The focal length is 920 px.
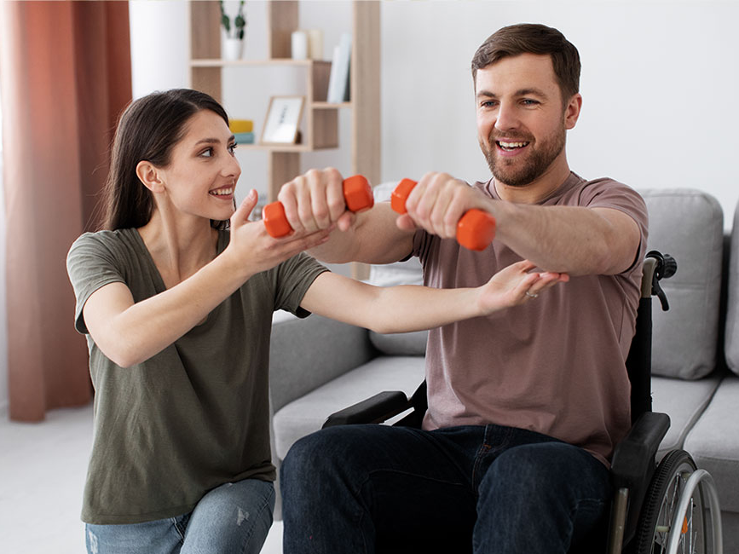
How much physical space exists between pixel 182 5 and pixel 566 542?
3324 millimetres

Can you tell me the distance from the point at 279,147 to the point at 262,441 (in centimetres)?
227

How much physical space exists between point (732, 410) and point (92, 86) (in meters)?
2.58

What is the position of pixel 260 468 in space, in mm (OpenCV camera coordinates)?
(-179, 315, 1508)

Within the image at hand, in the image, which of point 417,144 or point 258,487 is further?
point 417,144

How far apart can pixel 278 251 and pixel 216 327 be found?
0.24 m

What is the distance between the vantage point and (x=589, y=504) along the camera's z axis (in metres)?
1.28

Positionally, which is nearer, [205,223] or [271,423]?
[205,223]

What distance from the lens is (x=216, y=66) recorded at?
148 inches

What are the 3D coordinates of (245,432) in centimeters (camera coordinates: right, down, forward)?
(-20, 25, 149)

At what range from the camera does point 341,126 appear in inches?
157

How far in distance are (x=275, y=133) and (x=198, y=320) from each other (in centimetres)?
248

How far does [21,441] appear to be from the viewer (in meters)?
3.25

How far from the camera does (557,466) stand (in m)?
1.26

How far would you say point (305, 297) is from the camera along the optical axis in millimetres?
1512

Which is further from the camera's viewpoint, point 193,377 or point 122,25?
point 122,25

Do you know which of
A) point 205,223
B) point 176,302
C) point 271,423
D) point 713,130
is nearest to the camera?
point 176,302

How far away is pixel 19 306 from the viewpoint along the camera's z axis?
3.41 meters

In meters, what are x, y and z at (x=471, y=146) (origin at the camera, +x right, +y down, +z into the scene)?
(0.40, -0.52, 3.63)

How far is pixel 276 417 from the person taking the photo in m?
2.28

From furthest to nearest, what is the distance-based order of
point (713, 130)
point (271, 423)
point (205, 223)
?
point (713, 130), point (271, 423), point (205, 223)

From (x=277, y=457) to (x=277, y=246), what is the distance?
1.16 metres

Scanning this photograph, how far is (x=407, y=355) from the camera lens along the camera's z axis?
278 cm
